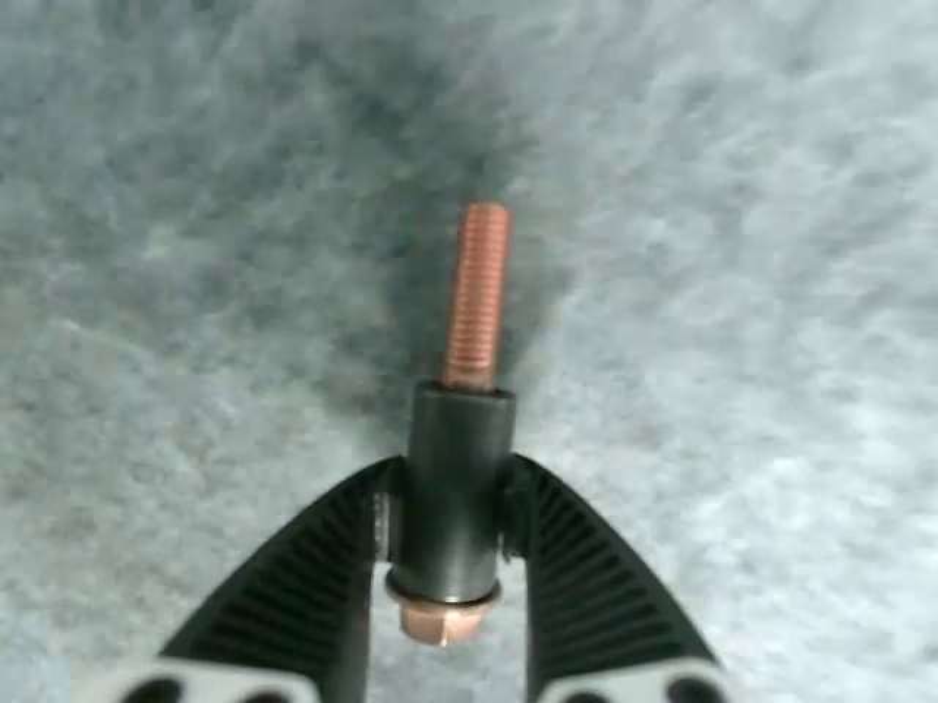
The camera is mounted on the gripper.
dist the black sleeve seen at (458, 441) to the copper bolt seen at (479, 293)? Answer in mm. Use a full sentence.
The 3D distance between the black sleeve seen at (458, 441) and the copper bolt seen at (479, 293) comes to 27 mm.
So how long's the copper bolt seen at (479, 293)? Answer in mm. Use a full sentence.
The span of the copper bolt seen at (479, 293) along its longest direction is 34 mm.
